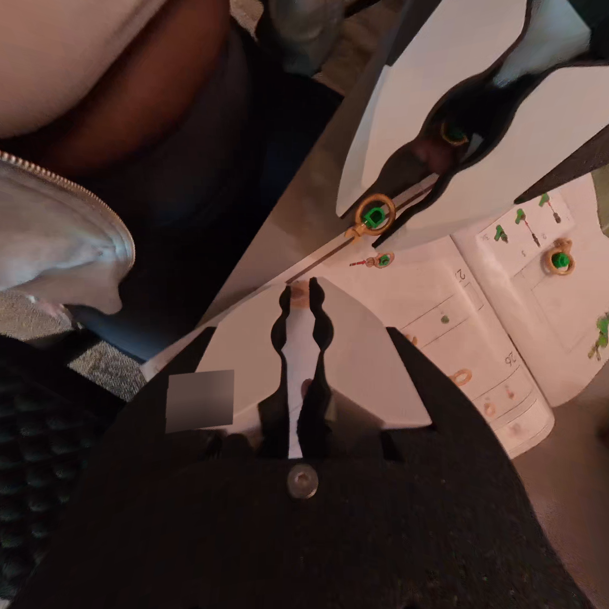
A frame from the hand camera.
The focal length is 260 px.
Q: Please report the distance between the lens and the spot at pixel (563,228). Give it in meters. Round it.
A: roughly 0.18 m
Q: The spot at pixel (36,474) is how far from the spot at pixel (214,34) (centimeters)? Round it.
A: roughly 31 cm
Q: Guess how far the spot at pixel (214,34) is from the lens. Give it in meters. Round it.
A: roughly 0.17 m
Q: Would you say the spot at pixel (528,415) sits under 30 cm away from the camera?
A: yes
